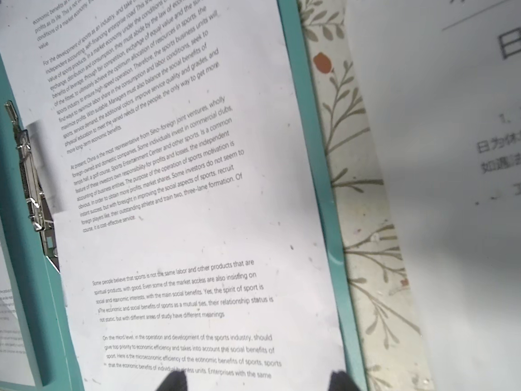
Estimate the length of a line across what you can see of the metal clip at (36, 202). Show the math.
Real size ≈ 13.5 cm
Opposite edges: (7, 101), (54, 265)
Size in the image = sqrt((54 - 7)^2 + (265 - 101)^2) = 171 px
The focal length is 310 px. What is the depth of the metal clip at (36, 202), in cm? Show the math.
Distance from the camera = focal length * real size / size in the image = 310 * 13.5 / 171 = 24.5 cm
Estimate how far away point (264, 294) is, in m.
0.161
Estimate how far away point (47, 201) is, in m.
0.244
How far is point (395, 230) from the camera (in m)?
0.130
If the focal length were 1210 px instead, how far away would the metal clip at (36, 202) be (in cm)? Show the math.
Distance from the camera = focal length * real size / size in the image = 1210 * 13.5 / 171 = 95.5 cm
